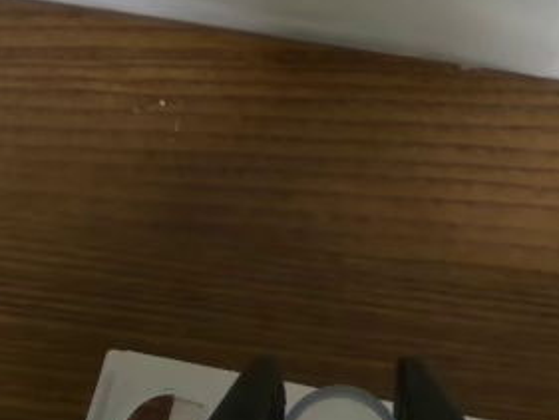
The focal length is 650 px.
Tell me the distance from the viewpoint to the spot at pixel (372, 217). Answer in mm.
Roughly 231 millimeters.
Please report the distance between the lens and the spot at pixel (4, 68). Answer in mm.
Roughly 255 millimeters.
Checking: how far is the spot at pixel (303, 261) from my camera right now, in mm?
Maybe 226 millimeters.
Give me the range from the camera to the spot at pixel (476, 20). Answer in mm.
Depth: 227 millimeters.
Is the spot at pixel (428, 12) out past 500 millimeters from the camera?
no
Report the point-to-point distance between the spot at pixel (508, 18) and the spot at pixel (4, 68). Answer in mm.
Straight line: 192 millimeters.
